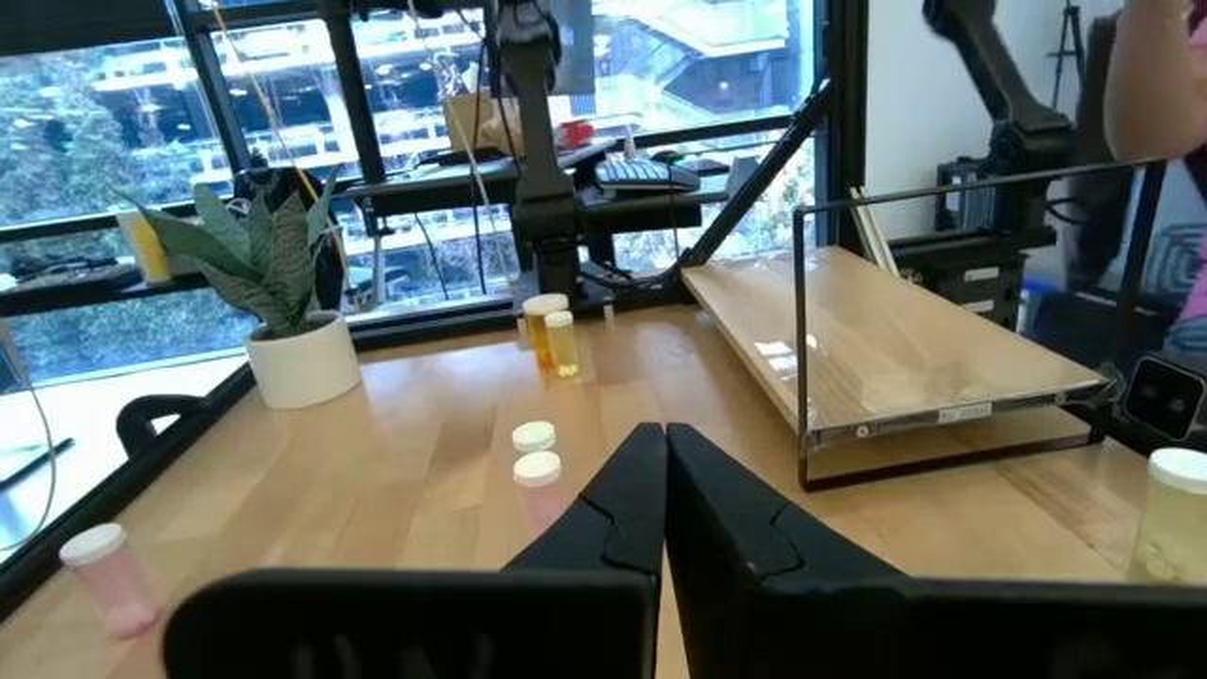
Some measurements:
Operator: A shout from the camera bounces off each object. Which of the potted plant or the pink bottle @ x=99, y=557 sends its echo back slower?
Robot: The potted plant
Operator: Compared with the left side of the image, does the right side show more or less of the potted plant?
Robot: Less
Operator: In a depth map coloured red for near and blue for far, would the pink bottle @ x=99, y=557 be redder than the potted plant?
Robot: Yes
